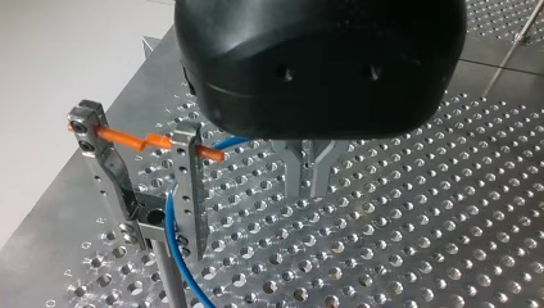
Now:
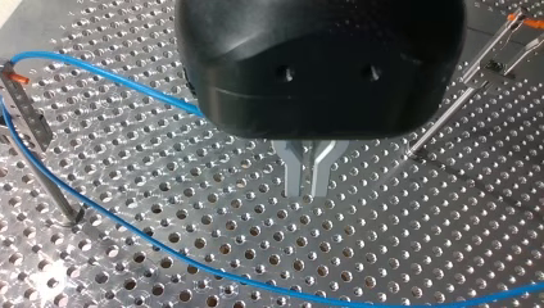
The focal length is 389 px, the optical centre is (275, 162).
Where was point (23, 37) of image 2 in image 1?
[128, 122]
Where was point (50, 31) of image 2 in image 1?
[155, 114]
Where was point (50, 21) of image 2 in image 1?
[155, 104]
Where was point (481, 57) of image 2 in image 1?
out of view
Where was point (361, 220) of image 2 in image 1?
out of view
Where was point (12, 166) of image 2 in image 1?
[116, 271]
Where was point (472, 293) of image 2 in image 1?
out of view
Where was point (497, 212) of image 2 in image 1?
out of view
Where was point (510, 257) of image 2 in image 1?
out of view
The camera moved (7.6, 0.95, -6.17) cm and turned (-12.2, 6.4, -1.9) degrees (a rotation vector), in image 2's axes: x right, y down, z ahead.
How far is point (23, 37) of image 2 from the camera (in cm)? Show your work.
Match in image 1: (128, 122)
Lens distortion: small
Without the rotation = (128, 122) rotated by (12.2, -6.4, 1.9) degrees = (70, 24)
Parallax in x = 70 - 23 = 47 px
Pixels from centre = 70 - 275 = -205 px
Depth = (focal length * move right - pixels from centre * move ahead) / parallax = (389 * 7.6 - (-205) * (-6.17)) / 47 = (2956.4 - 1264.85) / 47 = 1691.55 / 47 = 36.0 cm
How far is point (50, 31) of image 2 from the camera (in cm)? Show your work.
Match in image 1: (155, 114)
Lens distortion: small
Without the rotation = (155, 114) rotated by (12.2, -6.4, 1.9) degrees = (101, 17)
Parallax in x = 101 - 50 = 51 px
Pixels from centre = 101 - 275 = -174 px
Depth = (focal length * move right - pixels from centre * move ahead) / parallax = (389 * 7.6 - (-174) * (-6.17)) / 51 = (2956.4 - 1073.58) / 51 = 1882.82 / 51 = 36.9 cm
